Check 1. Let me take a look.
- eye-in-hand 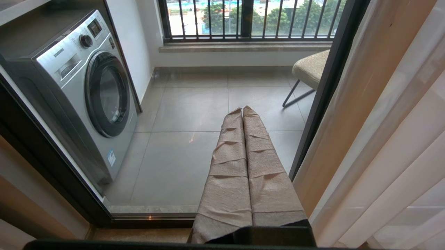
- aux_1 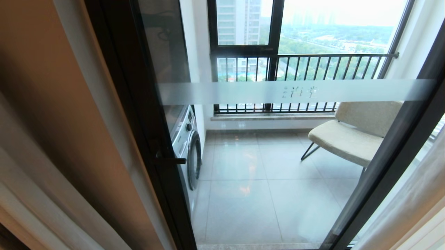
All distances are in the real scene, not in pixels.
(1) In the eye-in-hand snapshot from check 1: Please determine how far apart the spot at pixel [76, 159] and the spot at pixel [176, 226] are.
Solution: around 56.3 cm
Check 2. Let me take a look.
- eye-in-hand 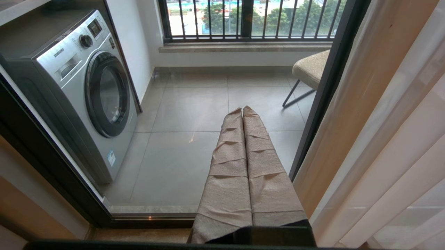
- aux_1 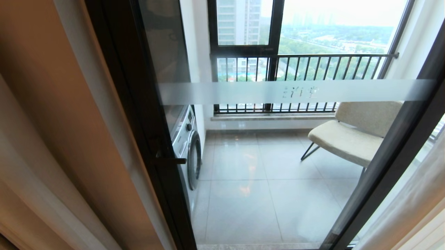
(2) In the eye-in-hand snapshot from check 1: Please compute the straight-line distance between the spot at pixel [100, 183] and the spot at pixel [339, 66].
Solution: around 116.0 cm
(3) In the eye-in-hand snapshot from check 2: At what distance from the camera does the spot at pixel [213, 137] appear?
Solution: around 142.5 cm
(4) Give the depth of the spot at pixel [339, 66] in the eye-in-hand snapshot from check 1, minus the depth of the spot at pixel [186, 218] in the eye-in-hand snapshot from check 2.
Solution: -54.9 cm
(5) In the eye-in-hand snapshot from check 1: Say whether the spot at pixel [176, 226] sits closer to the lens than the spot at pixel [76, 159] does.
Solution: no
